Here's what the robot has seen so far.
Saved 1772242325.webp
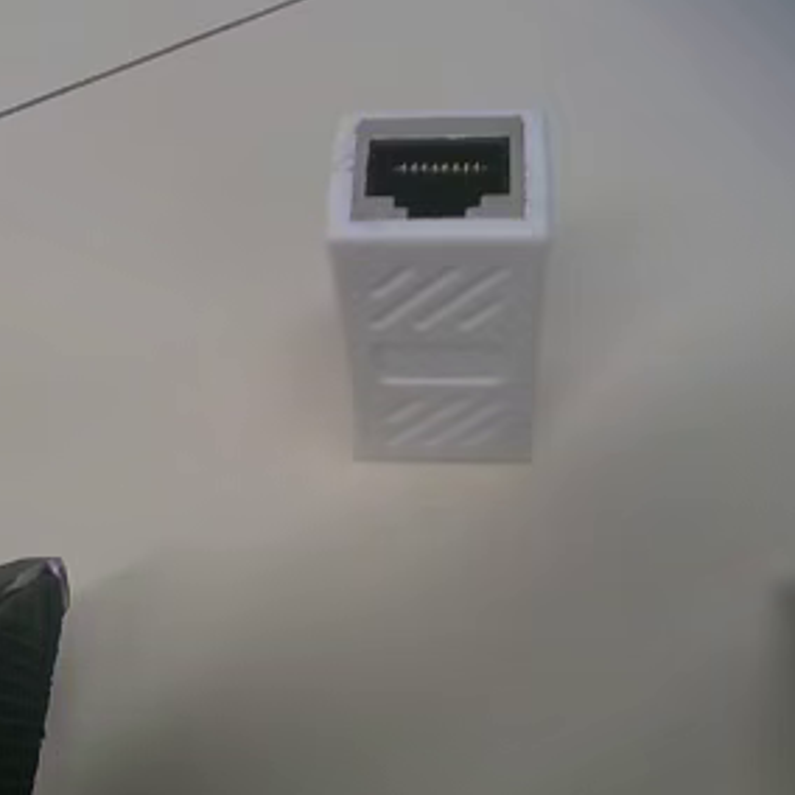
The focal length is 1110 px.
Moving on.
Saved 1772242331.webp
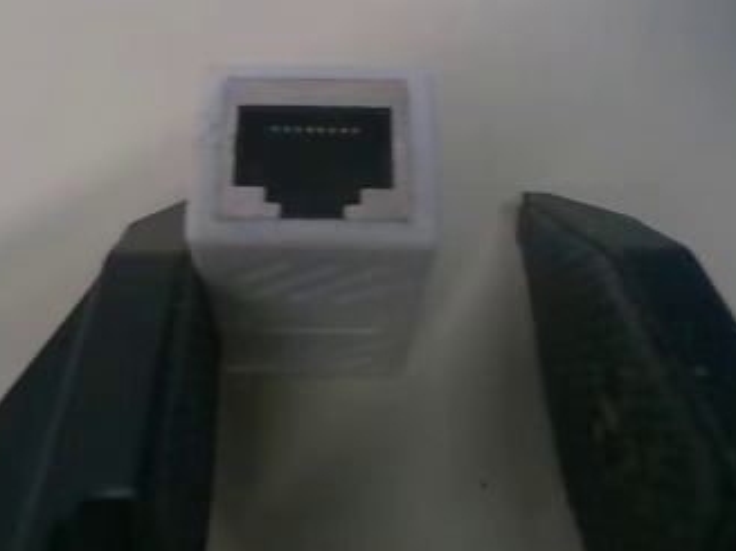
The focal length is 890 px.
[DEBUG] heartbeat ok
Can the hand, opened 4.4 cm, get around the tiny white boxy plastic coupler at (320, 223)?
yes
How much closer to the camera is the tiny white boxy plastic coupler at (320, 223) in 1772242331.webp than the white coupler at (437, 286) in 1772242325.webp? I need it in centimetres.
3.0 cm
